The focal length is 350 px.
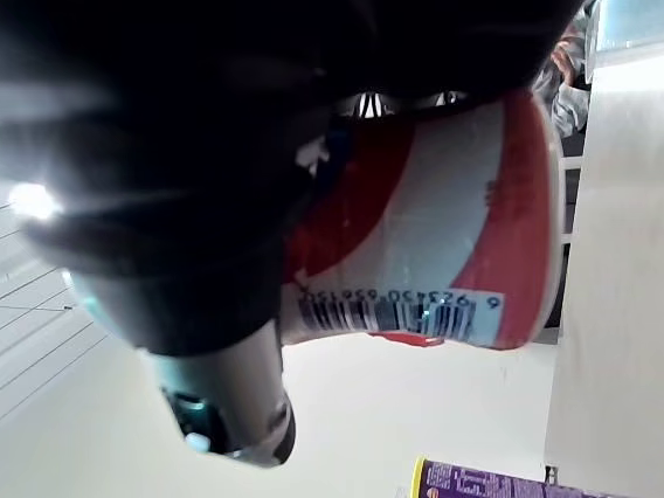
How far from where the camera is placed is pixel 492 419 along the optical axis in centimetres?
92.9

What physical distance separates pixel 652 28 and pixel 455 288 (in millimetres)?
346

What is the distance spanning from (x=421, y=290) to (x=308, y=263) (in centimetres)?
2.7

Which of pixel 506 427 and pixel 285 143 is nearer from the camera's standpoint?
pixel 285 143

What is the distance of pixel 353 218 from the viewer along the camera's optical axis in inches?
3.17

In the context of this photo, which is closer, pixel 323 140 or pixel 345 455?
pixel 323 140

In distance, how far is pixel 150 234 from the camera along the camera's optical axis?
56mm

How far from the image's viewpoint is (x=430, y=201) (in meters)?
0.078

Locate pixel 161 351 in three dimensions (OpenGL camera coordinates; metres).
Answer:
(-0.034, -0.020, -0.069)

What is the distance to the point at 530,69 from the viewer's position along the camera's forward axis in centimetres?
7.5

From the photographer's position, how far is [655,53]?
10.87 inches

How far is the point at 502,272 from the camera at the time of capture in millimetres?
78

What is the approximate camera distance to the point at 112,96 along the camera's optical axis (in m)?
0.046

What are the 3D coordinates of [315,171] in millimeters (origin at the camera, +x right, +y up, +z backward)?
(-3, 16, -73)

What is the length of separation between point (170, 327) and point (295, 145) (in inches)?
1.59

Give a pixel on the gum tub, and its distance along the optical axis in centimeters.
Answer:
[440, 243], 7.9 centimeters

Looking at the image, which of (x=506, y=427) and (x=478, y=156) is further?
(x=506, y=427)

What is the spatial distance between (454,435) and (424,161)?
103.1 centimetres
